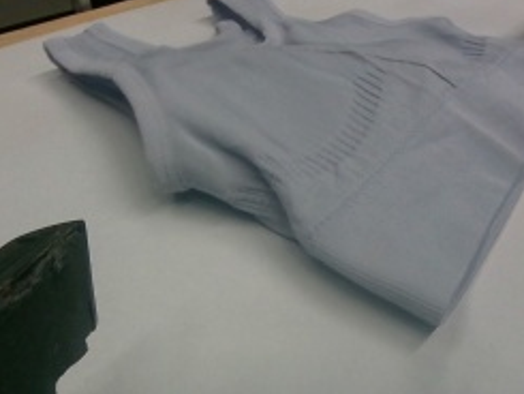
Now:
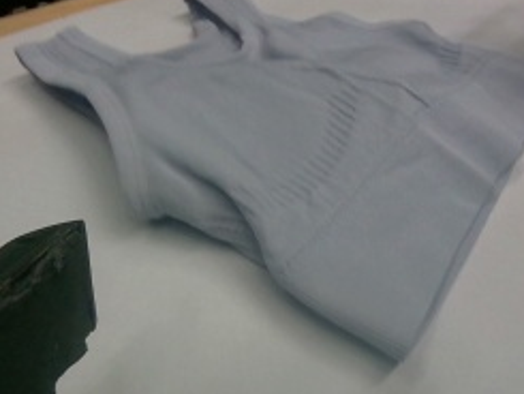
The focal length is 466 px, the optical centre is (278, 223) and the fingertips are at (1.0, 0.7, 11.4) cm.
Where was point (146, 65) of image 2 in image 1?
[171, 51]
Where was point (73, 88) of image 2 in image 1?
[100, 74]
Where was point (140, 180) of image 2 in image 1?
[165, 152]
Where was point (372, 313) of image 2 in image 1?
[404, 279]
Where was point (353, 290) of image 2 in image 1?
[384, 257]
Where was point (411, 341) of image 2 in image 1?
[447, 306]
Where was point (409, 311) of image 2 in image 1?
[443, 278]
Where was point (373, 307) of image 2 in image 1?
[405, 273]
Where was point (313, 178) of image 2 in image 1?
[339, 152]
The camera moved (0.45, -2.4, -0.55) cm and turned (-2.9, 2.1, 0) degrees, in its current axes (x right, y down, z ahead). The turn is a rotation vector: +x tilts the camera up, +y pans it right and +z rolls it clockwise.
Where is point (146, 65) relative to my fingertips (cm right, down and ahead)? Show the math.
Same point in image 1: (171, 51)
Lens distortion: small
Without the rotation = (171, 51) rotated by (2.9, -2.1, 0) degrees = (150, 22)
Disparity in y = 22 − 65 = -43 px
Pixels from centre = 22 − 223 = -201 px
Depth = (focal length × move down − pixels from centre × move ahead) ÷ disparity = (466 × (-2.4) − (-201) × (-0.55)) ÷ (-43) = (-1118.4 − 110.55) ÷ (-43) = -1228.95 ÷ (-43) = 28.6 cm
Right of the camera = (x − centre x) × depth ÷ focal length = (146 − 278) × 28.6 ÷ 466 = -8.1 cm
Down from the camera = (y − centre y) × depth ÷ focal length = (65 − 223) × 28.6 ÷ 466 = -9.7 cm
Offset = (right, down, depth) − fingertips = (-8.1, -9.7, 28.6) − (1.0, 0.7, 11.4) = (-9.1, -10.4, 17.2) cm
Would the fingertips close on that exact spot? no
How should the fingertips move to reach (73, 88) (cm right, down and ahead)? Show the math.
Same point in image 1: (100, 74)
Lens distortion: small
Without the rotation = (100, 74) rotated by (2.9, -2.1, 0) degrees = (77, 45)
Disparity in y = 45 − 88 = -43 px
Pixels from centre = 45 − 223 = -178 px
Depth = (focal length × move down − pixels from centre × move ahead) ÷ disparity = (466 × (-2.4) − (-178) × (-0.55)) ÷ (-43) = (-1118.4 − 97.9) ÷ (-43) = -1216.3 ÷ (-43) = 28.3 cm
Right of the camera = (x − centre x) × depth ÷ focal length = (73 − 278) × 28.3 ÷ 466 = -12.4 cm
Down from the camera = (y − centre y) × depth ÷ focal length = (88 − 223) × 28.3 ÷ 466 = -8.2 cm
Offset = (right, down, depth) − fingertips = (-12.4, -8.2, 28.3) − (1.0, 0.7, 11.4) = (-13.4, -8.9, 16.9) cm
Would the fingertips close on that exact spot? no
